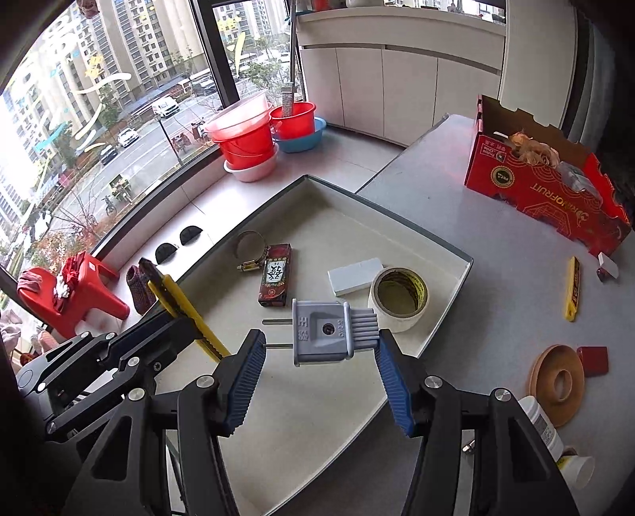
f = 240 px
| distance from camera to pixel x=442, y=143 (inches) | 13.8 |
| distance from camera to the tray at x=464, y=260 (inches) | 7.4 |
| distance from camera to the grey plug at x=330, y=334 (inches) | 4.3 |
